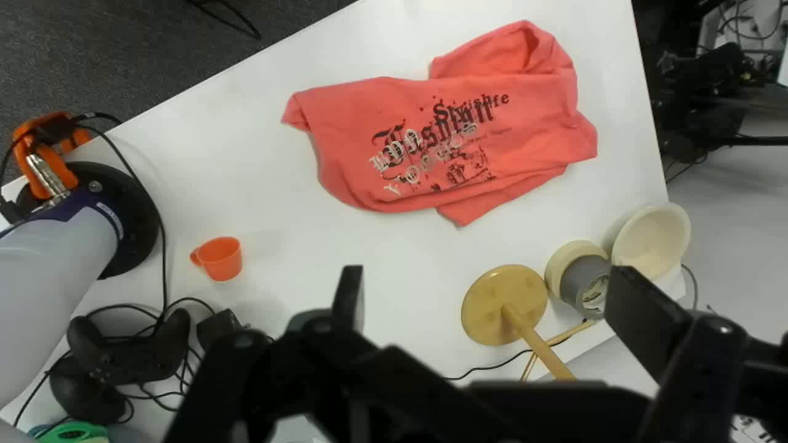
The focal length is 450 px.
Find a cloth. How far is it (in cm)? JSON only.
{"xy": [443, 141], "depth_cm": 65.6}
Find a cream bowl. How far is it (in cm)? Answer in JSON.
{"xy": [652, 240], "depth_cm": 80.2}
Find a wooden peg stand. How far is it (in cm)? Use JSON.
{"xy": [505, 304], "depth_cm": 79.7}
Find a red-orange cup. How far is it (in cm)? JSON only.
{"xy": [220, 258], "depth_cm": 62.9}
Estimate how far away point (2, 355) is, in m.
0.333
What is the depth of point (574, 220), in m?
0.789
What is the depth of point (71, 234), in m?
0.475
